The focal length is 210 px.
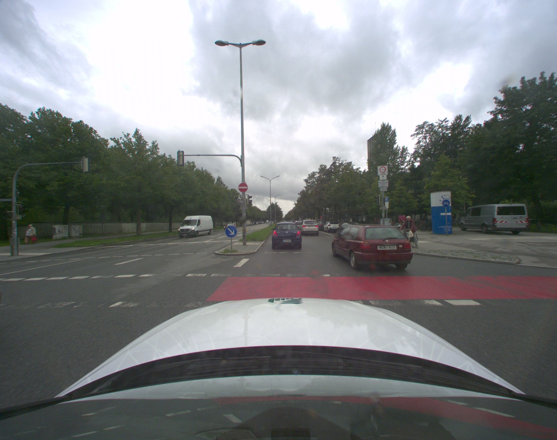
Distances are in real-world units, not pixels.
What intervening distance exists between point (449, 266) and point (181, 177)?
1299 inches

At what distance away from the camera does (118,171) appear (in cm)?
2339

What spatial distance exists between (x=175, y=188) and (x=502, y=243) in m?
31.8

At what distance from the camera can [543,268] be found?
21.4 feet

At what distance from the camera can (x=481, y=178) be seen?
918 inches

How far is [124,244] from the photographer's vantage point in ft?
63.5

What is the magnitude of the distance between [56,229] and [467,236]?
43805 millimetres

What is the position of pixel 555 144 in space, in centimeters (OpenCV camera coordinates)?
(2486, -668, 1896)

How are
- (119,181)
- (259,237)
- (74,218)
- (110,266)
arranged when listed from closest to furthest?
(110,266) < (259,237) < (119,181) < (74,218)

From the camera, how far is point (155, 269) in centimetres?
668

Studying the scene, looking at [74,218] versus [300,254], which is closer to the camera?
[300,254]

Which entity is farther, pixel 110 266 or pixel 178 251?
pixel 178 251

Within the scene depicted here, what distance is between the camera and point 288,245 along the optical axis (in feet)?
35.9

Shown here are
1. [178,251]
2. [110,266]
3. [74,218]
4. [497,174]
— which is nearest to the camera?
[110,266]

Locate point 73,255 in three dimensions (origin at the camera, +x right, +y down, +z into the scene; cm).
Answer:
(-1256, 216, 1255)

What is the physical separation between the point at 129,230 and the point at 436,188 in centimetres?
4829

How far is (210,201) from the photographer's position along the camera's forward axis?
4148 centimetres

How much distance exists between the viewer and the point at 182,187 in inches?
1227

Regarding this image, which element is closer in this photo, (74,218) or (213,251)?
(213,251)

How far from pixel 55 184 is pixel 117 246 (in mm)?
12235

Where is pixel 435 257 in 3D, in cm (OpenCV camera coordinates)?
(630, 156, 858)

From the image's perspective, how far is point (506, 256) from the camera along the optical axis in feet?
27.5

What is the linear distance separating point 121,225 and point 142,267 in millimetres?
38773
